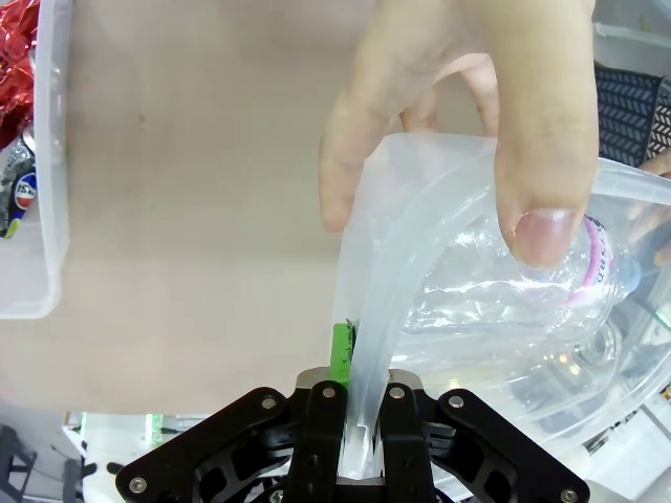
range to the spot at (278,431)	0.098 meters.
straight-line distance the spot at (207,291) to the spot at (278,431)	0.348 meters.
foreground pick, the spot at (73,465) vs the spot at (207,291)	The spot at (207,291).
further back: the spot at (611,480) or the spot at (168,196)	The spot at (611,480).
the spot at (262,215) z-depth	0.391 meters.
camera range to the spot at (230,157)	0.350 meters.
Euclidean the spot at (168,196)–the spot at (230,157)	0.074 meters.
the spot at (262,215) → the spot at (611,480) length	1.876 meters.
